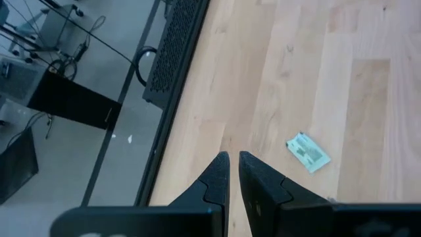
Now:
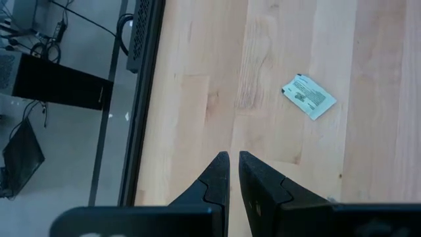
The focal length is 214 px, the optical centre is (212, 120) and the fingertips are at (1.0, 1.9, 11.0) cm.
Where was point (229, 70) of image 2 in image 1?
[242, 120]
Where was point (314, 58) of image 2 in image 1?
[314, 121]
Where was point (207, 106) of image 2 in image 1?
[220, 148]
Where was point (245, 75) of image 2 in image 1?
[255, 126]
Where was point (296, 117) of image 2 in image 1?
[296, 168]
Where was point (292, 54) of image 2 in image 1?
[296, 115]
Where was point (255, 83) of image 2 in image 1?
[264, 134]
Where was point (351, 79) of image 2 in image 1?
[343, 143]
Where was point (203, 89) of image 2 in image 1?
[219, 134]
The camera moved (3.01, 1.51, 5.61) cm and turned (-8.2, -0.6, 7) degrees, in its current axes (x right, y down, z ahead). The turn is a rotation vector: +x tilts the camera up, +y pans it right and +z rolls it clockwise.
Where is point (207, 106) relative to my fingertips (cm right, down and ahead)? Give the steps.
In image 1: (220, 148)
Lens distortion: small
Corrected for the turn = (220, 148) rotated by (8.2, 0.6, -7) degrees = (224, 116)
Disparity in x = 224 − 207 = 17 px
Pixels from centre = 224 − 212 = 12 px
Depth = (focal length × move right − pixels from centre × move ahead) / disparity = (214 × 3.01 − 12 × 5.61) / 17 = (644.14 − 67.32) / 17 = 576.82 / 17 = 33.9 cm
Right of the camera = (x − centre x) × depth / focal length = (207 − 212) × 33.9 / 214 = -0.8 cm
Down from the camera = (y − centre y) × depth / focal length = (106 − 120) × 33.9 / 214 = -2.2 cm
Offset = (right, down, depth) − fingertips = (-0.8, -2.2, 33.9) − (1.0, 1.9, 11.0) = (-1.8, -4.1, 22.9) cm
Between the fingers? no
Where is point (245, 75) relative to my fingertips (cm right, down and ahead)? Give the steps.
In image 1: (255, 126)
Lens distortion: small
Corrected for the turn = (255, 126) rotated by (8.2, 0.6, -7) degrees = (256, 90)
Disparity in y = 90 − 75 = 15 px
Pixels from centre = 90 − 120 = -30 px
Depth = (focal length × move down − pixels from centre × move ahead) / disparity = (214 × 1.51 − (-30) × 5.61) / 15 = (323.14 − (-168.3)) / 15 = 491.44 / 15 = 32.8 cm
Right of the camera = (x − centre x) × depth / focal length = (245 − 212) × 32.8 / 214 = 5.1 cm
Down from the camera = (y − centre y) × depth / focal length = (75 − 120) × 32.8 / 214 = -6.9 cm
Offset = (right, down, depth) − fingertips = (5.1, -6.9, 32.8) − (1.0, 1.9, 11.0) = (4.1, -8.8, 21.8) cm
Between the fingers? no
